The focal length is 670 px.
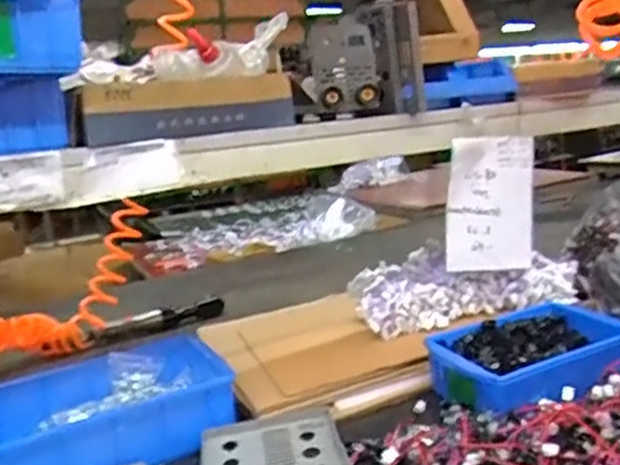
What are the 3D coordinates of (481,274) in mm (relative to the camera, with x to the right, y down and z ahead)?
(291, 72, 1115)

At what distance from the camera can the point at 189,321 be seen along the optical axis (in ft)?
4.598

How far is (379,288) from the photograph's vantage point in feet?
3.715

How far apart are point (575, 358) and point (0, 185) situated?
69.3cm

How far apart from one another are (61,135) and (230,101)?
7.75 inches

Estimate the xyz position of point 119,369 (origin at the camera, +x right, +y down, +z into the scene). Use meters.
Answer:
(-0.261, 0.190, 1.021)

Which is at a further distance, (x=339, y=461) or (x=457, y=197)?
(x=457, y=197)

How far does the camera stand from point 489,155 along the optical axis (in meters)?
1.057

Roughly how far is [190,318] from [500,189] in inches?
26.98

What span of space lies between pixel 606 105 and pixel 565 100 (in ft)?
0.332

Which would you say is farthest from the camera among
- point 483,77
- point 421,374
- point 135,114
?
point 483,77

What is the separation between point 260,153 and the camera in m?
0.902

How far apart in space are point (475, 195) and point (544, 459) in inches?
19.33

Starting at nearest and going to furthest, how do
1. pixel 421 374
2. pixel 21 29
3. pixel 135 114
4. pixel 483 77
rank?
1. pixel 21 29
2. pixel 135 114
3. pixel 421 374
4. pixel 483 77

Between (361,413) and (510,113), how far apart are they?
0.548 metres

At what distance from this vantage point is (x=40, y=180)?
77.6cm

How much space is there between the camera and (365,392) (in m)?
0.934

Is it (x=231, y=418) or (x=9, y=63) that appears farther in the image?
(x=231, y=418)

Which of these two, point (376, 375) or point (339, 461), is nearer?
point (339, 461)

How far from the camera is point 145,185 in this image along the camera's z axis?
824 mm

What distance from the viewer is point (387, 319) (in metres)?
1.057

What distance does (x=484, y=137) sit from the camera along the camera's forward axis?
1.050 m

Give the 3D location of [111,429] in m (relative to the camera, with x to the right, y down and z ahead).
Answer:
(-0.223, 0.226, 0.842)
